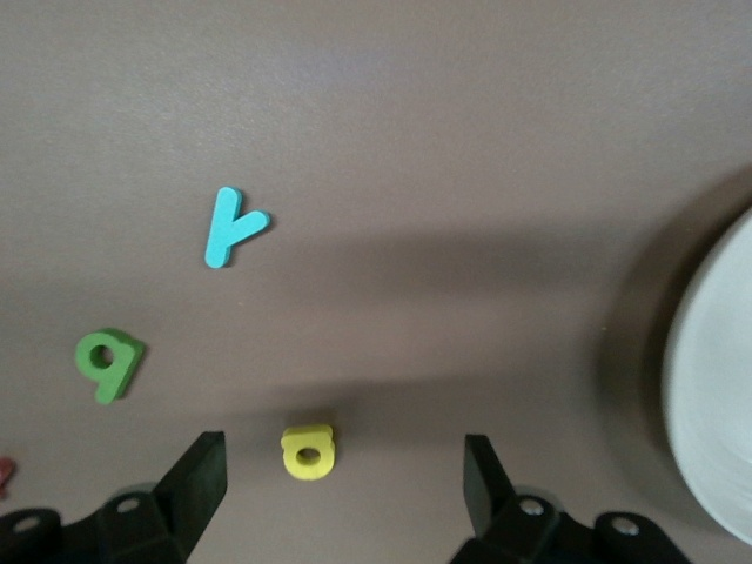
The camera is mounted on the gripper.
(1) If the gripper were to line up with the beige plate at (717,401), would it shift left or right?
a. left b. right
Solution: b.
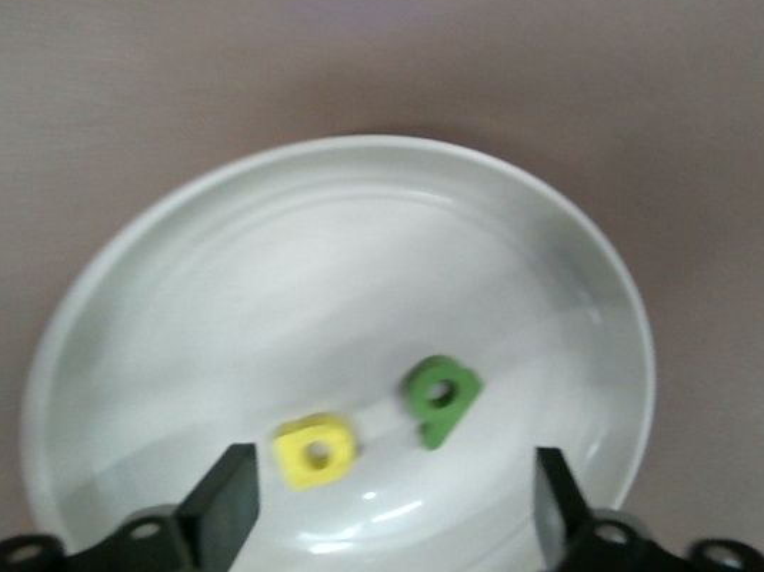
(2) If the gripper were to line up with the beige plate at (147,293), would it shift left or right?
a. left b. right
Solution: a.
